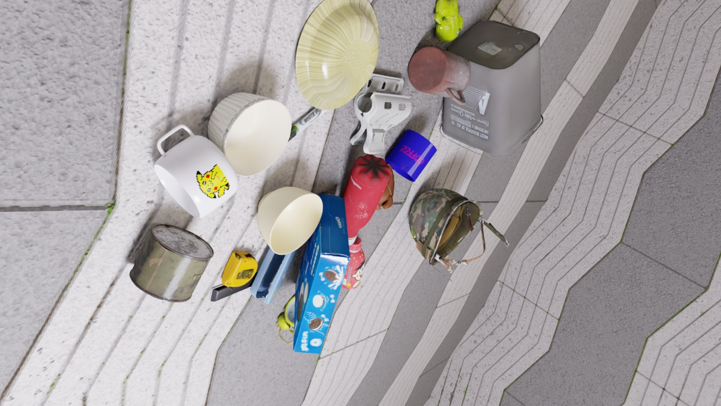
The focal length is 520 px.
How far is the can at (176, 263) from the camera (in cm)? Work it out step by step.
Opposite edges: (188, 231), (152, 296)
Real span ≈ 10.3 cm
Apparent span = √((188 − 152)² + (296 − 231)²) = 74 px
Depth = focal length × real span / apparent span = 520 × 10.3 / 74 = 72.4 cm
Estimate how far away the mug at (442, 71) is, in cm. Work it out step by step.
Opposite edges: (408, 63), (469, 82)
Real span ≈ 12.4 cm
Apparent span = √((469 − 408)² + (82 − 63)²) = 64 px
Depth = focal length × real span / apparent span = 520 × 12.4 / 64 = 100.8 cm
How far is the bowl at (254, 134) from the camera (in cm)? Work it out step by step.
Opposite edges: (207, 131), (291, 131)
Real span ≈ 11.6 cm
Apparent span = 291 − 207 = 84 px
Depth = focal length × real span / apparent span = 520 × 11.6 / 84 = 71.8 cm
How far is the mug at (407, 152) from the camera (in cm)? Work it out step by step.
Opposite edges: (423, 136), (397, 173)
Real span ≈ 9.9 cm
Apparent span = √((423 − 397)² + (173 − 136)²) = 45 px
Depth = focal length × real span / apparent span = 520 × 9.9 / 45 = 114.4 cm
